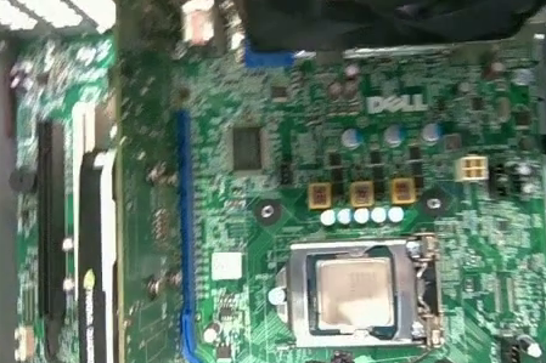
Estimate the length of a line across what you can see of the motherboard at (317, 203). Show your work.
Physical size ≈ 24.1 cm
Opposite edges: (18, 225), (542, 188)
Size in pixels = sqrt((542 - 18)^2 + (225 - 188)^2) = 525 px
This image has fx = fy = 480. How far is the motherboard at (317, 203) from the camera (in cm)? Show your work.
Distance from the camera = focal length * physical size / size in pixels = 480 * 24.1 / 525 = 22.0 cm
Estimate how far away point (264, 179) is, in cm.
22.1
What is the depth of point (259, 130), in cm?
22.2
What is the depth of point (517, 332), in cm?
21.0
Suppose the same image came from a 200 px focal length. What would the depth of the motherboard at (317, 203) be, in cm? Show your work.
Distance from the camera = focal length * physical size / size in pixels = 200 * 24.1 / 525 = 9.2 cm
